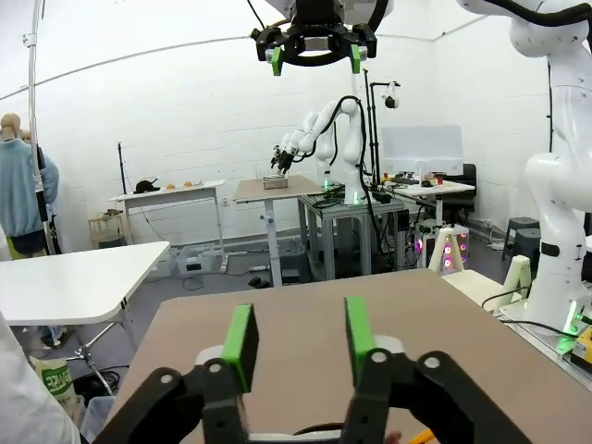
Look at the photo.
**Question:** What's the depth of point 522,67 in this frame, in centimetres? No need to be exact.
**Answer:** 257

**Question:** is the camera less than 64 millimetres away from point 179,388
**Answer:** no

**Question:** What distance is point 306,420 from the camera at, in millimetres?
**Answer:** 341

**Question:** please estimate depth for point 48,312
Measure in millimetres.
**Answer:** 610

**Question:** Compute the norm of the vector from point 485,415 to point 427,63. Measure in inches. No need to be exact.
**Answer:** 194

